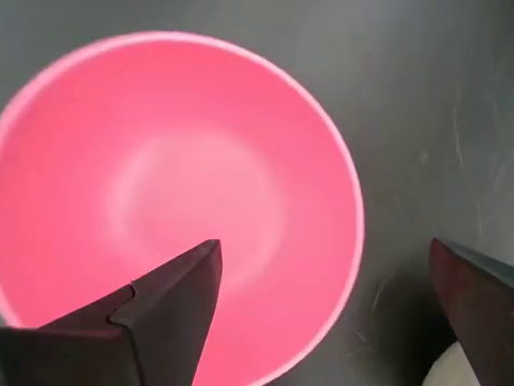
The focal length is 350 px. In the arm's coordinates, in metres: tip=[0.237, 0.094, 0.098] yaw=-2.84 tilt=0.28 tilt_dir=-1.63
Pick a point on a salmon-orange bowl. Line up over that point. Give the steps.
Salmon-orange bowl: at (163, 148)
Going straight down, the gripper lands at: (300, 218)
Gap right in the picture ≈ -0.075 m
Gap up in the picture ≈ 0.038 m
Picture right, in the arm's axes = (cos(yaw), sin(yaw)) = (cos(-2.84), sin(-2.84)) = (-0.955, -0.297)
Picture up, in the arm's axes = (-sin(yaw), cos(yaw)) = (0.297, -0.955)
Move = gap right · picture right + gap up · picture up = -0.075 · (-0.955, -0.297) + 0.038 · (0.297, -0.955) = (0.083, -0.014) m
Goal = tip + move = (0.237, 0.094) + (0.083, -0.014) = (0.320, 0.080) m
Length of the move = √(0.083² + (-0.014)²) = 0.084 m
Already lined up (within 0.02 m)? 0.084 ≥ 0.02, so no
